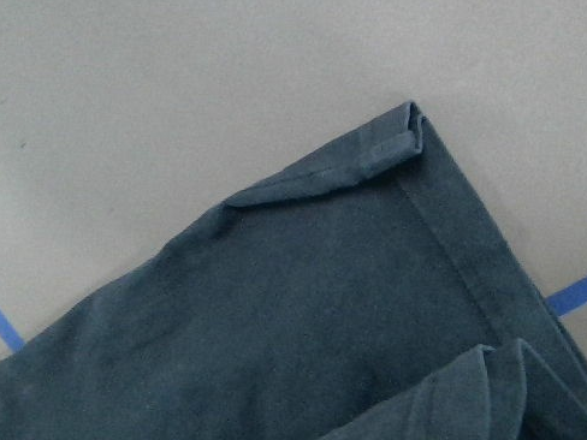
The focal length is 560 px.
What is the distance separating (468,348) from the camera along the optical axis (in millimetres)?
224

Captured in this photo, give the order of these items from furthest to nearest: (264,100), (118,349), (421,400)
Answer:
(118,349) > (264,100) > (421,400)

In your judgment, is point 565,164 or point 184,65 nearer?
point 565,164

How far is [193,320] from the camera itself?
0.245 meters

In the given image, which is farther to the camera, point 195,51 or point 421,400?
point 195,51

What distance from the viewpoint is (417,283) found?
225 mm

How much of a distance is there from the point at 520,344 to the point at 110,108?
19.0cm

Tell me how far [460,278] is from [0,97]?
0.707 feet

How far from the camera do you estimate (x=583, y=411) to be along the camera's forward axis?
0.659ft

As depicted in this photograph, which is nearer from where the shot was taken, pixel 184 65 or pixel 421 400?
pixel 421 400

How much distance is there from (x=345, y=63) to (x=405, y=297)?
96 millimetres

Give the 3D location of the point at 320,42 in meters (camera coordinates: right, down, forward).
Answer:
(0.011, -0.069, 0.218)

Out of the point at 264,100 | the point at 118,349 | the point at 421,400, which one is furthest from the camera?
the point at 118,349

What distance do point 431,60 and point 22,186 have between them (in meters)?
0.190

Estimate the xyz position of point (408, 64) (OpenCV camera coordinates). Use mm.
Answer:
(44, -59, 213)

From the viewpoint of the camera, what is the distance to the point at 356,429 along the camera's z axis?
0.684 feet

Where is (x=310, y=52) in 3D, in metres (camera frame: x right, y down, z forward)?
(0.007, -0.066, 0.219)

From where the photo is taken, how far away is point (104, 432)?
26.9 cm

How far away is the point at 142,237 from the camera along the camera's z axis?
25.1 cm

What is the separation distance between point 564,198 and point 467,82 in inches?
2.27

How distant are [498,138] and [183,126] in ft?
0.416

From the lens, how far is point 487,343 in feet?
0.735

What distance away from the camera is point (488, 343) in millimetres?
224
